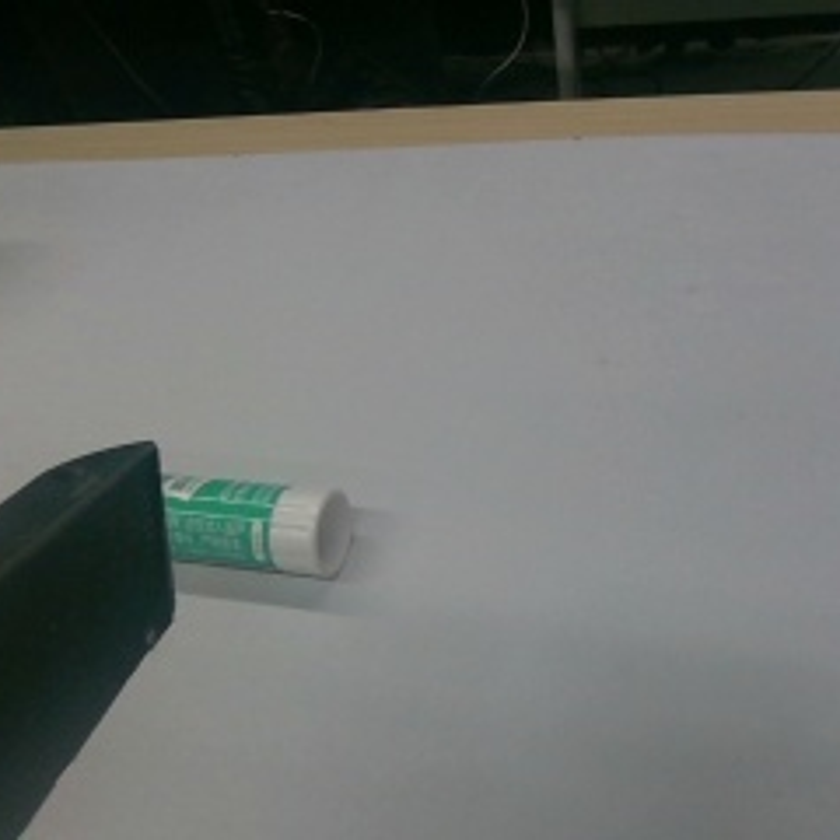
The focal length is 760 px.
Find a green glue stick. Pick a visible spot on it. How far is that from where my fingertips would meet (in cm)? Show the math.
Where the fingertips would meet: at (524, 463), depth: about 11.2 cm
Green glue stick: at (239, 523), depth: about 21.6 cm
Forward = object depth - fingertip depth = 21.6 - 11.2 = 10.4 cm
Right of the fingertips: about -7.2 cm
Down from the fingertips: about 2.3 cm
Straight-line distance = sqrt(forward^2 + right^2 + down^2) = sqrt(10.4^2 + (-7.2)^2 + 2.3^2) = 12.9 cm
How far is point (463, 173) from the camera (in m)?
0.384
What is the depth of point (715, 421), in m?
0.244
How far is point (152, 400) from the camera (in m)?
0.297
